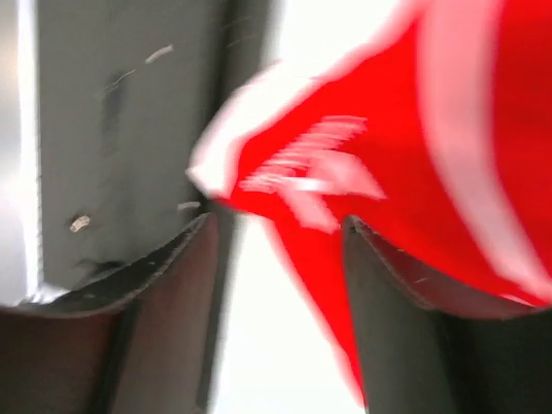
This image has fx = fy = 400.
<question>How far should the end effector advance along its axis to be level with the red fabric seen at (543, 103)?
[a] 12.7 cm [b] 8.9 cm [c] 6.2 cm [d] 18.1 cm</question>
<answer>c</answer>
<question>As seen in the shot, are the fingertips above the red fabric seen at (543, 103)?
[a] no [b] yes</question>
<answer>a</answer>
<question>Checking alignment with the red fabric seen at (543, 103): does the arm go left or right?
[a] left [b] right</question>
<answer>b</answer>
